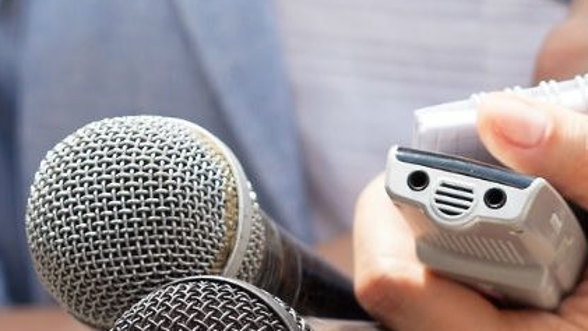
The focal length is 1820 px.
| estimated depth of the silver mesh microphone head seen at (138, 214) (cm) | 39.7 |
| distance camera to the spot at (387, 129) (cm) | 62.0 |
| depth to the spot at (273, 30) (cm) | 61.1 |
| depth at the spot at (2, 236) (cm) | 64.4 |
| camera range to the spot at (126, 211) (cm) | 39.7 |
